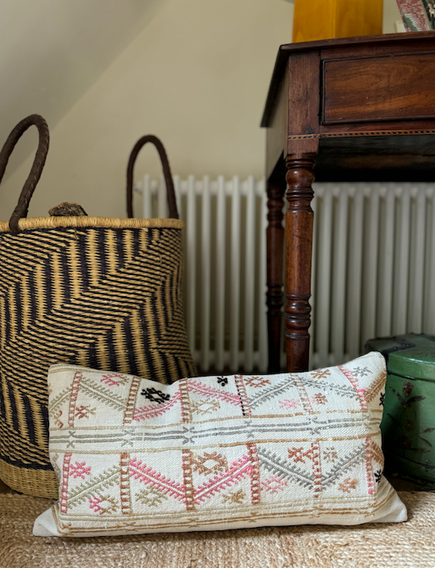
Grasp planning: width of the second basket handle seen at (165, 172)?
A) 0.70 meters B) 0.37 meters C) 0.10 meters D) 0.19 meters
C
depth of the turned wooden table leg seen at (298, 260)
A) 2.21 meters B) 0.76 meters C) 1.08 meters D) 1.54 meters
C
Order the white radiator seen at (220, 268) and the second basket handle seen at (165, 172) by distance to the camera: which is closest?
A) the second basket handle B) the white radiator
A
